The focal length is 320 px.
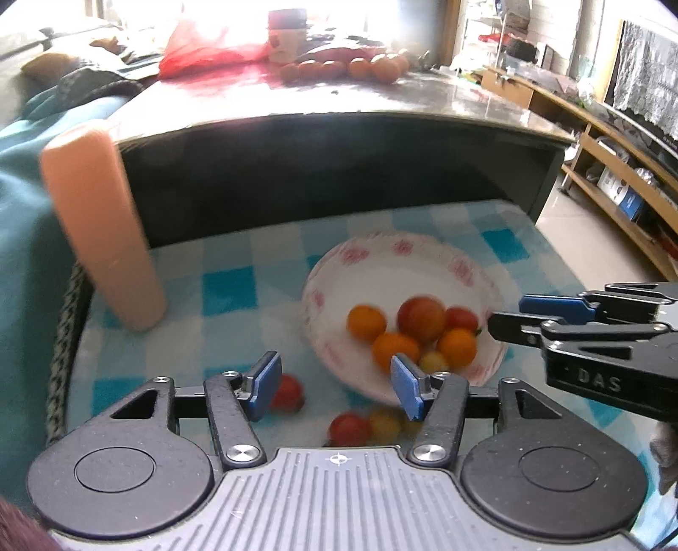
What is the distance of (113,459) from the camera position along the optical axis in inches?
1.85

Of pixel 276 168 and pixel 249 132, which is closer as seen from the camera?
pixel 249 132

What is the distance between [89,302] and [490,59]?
227.5 centimetres

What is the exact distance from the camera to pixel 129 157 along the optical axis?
23.5cm

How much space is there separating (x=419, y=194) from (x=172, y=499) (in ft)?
1.295

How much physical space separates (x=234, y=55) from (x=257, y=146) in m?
0.467

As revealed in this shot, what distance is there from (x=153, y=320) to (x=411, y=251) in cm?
26.7

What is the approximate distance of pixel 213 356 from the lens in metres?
0.255

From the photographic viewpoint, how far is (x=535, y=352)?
269 millimetres

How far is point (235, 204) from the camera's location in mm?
324

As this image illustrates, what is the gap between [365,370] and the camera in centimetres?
24.2

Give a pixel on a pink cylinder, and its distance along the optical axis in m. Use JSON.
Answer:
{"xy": [102, 229], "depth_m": 0.176}

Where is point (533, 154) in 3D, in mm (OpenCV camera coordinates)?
(281, -190, 364)

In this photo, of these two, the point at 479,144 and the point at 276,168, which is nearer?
the point at 276,168

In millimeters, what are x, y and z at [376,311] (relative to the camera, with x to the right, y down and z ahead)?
(32, 21, 263)

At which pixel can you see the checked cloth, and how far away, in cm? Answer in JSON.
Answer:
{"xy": [229, 293], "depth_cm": 30.1}

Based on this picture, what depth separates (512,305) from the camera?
30.7 centimetres

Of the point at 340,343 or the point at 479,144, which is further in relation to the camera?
the point at 479,144

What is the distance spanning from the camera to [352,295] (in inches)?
11.64
